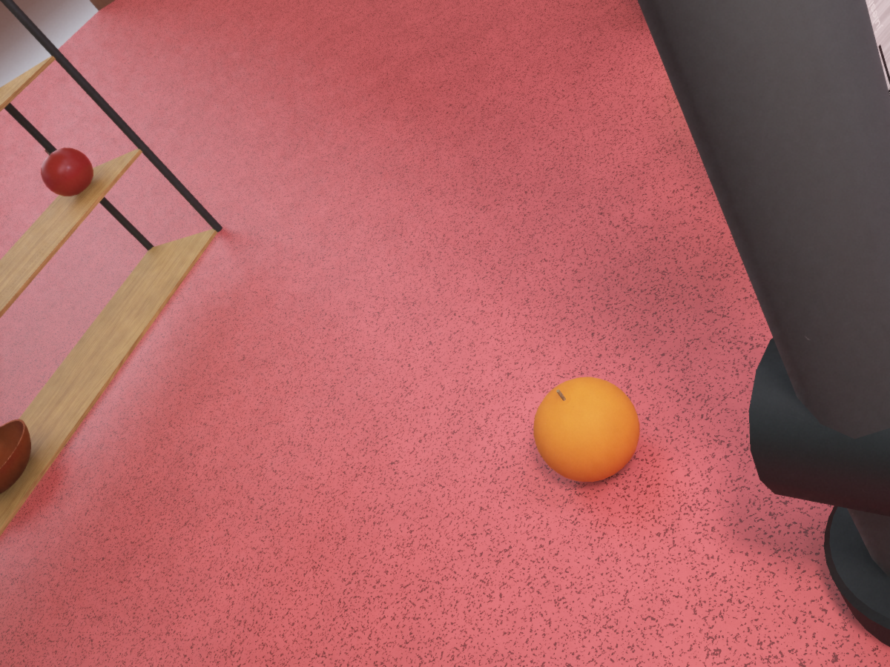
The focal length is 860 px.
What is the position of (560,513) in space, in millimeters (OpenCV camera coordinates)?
(86, 134, 641)

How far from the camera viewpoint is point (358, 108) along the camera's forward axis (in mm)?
1490

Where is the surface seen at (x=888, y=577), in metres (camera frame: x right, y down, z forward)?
(0.231, 0.127, 0.447)

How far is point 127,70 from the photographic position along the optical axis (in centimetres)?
311.6

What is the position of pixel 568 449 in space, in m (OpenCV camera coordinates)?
(0.086, 0.081, 0.602)

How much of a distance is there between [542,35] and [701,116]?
1.043 m

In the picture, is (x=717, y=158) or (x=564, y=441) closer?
(x=717, y=158)

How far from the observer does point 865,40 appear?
274mm

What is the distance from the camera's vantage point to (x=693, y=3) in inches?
10.30

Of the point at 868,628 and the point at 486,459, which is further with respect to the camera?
the point at 486,459

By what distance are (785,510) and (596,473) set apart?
0.126 m

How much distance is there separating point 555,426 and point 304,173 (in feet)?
3.040

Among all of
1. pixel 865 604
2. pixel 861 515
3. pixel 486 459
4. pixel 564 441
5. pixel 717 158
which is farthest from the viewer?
pixel 486 459

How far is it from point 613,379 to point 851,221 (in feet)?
1.358

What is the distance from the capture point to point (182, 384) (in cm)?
113.4

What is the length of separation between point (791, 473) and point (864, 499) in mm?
32

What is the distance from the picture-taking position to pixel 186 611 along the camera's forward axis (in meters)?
0.804

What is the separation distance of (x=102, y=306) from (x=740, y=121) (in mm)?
1418

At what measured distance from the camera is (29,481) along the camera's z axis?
1.174 meters

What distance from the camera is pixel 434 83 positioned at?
54.09 inches

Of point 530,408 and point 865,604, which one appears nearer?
point 865,604

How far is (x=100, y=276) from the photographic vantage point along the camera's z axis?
164.1 cm

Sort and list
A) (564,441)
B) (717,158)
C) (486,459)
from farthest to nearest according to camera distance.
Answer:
(486,459)
(564,441)
(717,158)
